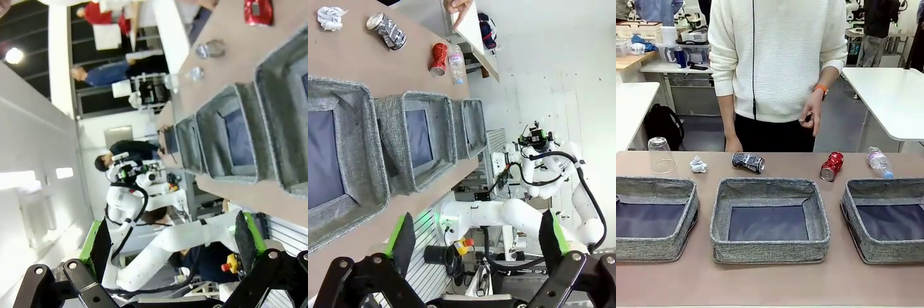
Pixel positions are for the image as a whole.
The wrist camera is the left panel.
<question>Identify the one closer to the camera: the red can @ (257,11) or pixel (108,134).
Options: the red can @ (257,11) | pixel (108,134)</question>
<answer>the red can @ (257,11)</answer>
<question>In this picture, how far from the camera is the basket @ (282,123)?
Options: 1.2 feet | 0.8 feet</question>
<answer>1.2 feet</answer>
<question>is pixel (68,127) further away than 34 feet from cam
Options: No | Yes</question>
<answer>No</answer>
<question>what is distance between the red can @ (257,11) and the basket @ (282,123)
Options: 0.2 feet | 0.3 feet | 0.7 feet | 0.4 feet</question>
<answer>0.7 feet</answer>
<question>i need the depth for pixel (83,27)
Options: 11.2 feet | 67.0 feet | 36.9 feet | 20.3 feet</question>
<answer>20.3 feet</answer>
